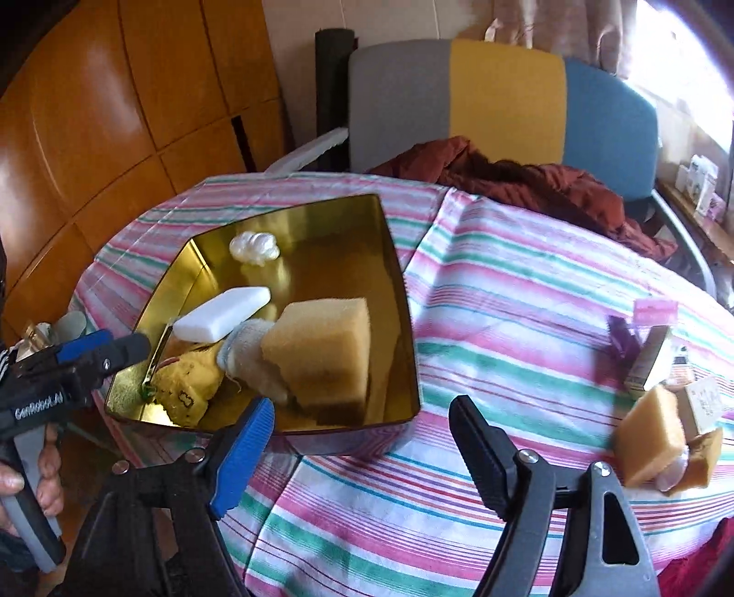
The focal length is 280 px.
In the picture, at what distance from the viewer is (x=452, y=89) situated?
629mm

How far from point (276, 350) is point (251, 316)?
0.16 m

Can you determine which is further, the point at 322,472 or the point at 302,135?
the point at 302,135

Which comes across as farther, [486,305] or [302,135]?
[302,135]

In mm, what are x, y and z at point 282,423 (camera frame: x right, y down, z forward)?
(-61, 80, 206)

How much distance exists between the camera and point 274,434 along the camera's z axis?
14.9cm

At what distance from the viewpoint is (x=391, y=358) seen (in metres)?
0.23

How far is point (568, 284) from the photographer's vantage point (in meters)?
0.26

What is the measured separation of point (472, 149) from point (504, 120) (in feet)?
1.11

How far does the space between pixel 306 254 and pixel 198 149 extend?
0.94 metres

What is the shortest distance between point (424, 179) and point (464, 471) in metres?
0.52

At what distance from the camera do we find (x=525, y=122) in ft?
1.92

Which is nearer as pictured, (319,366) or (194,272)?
(319,366)

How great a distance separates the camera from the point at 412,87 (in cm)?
68.0

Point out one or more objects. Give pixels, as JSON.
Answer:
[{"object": "purple clip", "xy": [621, 342]}, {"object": "small upright carton", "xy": [651, 363]}]

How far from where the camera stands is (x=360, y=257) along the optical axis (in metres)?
0.32

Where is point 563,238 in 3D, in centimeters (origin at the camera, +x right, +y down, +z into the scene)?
(29.1, -11.8, 31.5)

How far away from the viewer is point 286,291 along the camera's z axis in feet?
1.00
